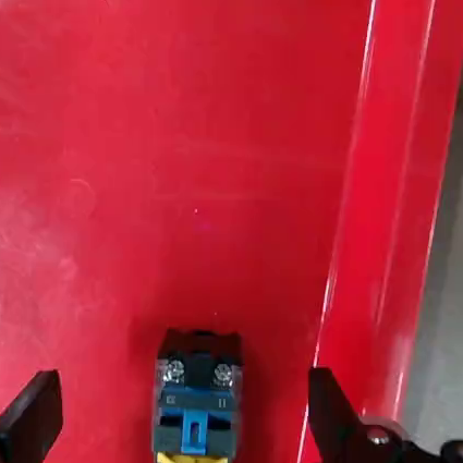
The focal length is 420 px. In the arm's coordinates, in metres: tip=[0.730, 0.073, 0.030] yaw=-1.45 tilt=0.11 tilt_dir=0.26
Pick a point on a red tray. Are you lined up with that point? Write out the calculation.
Red tray: at (117, 153)
Spot straight below the gripper: (188, 374)
Offset right in the image: about -0.030 m
Offset up in the image: about 0.085 m
Image right, in the arm's axes = (cos(yaw), sin(yaw)) = (cos(-1.45), sin(-1.45)) = (0.121, -0.993)
Image up, in the arm's axes = (-sin(yaw), cos(yaw)) = (0.993, 0.121)
Move = offset right * image right + offset up * image up = -0.030 * (0.121, -0.993) + 0.085 * (0.993, 0.121) = (0.081, 0.040) m
New position = tip + move = (0.730, 0.073) + (0.081, 0.040) = (0.811, 0.113) m
Distance to move = sqrt(0.081^2 + 0.040^2) = 0.090 m
Lined up (within 0.02 m)? 0.090 >= 0.02, so no
